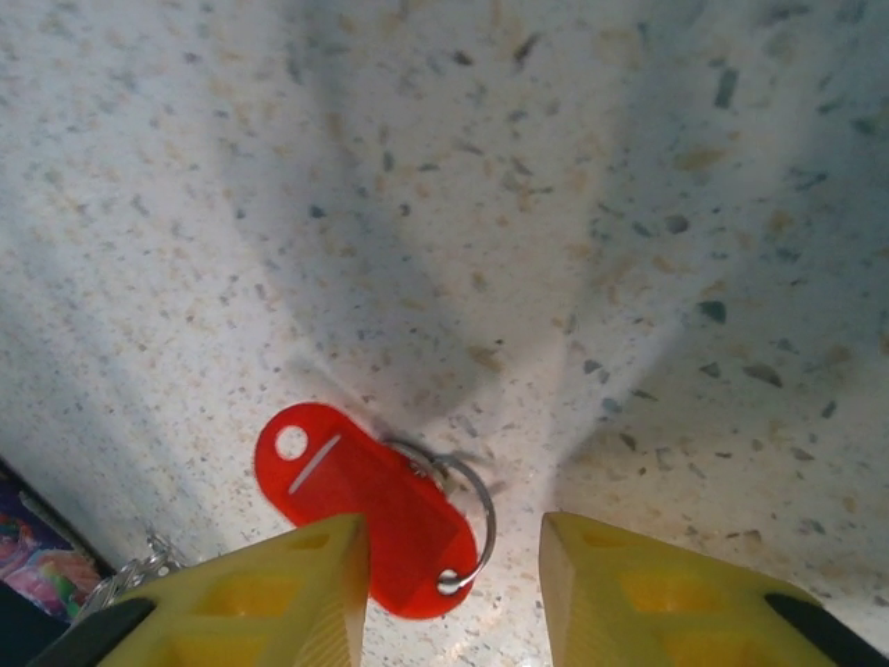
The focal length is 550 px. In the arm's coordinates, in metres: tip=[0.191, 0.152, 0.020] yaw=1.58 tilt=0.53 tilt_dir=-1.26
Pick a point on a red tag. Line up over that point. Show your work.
Red tag: pixel (347, 473)
Spot straight below the gripper: (474, 510)
Offset right in the picture ≈ -0.023 m
Offset up in the picture ≈ 0.003 m
Picture right, in the arm's axes = (cos(yaw), sin(yaw)) = (cos(1.58), sin(1.58)) = (-0.009, 1.000)
Picture up, in the arm's axes = (-sin(yaw), cos(yaw)) = (-1.000, -0.009)
Move = offset right · picture right + offset up · picture up = -0.023 · (-0.009, 1.000) + 0.003 · (-1.000, -0.009) = (-0.003, -0.023) m
Goal = tip + move = (0.191, 0.152) + (-0.003, -0.023) = (0.188, 0.129) m
Distance to move = √((-0.003)² + (-0.023)²) = 0.023 m
Lined up before moving (within 0.02 m)? 0.023 ≥ 0.02, so no
